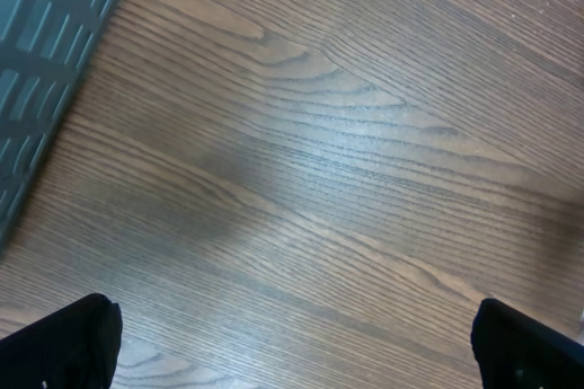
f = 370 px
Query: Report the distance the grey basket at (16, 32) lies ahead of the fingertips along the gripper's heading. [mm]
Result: Approximately 98 mm.
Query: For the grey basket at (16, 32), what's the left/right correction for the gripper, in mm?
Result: Around 117 mm to the left.
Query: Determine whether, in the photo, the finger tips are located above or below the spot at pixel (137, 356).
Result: In the photo, the finger tips are above the spot at pixel (137, 356).
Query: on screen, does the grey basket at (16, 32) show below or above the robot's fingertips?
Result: The grey basket at (16, 32) appears above the robot's fingertips in the shot.
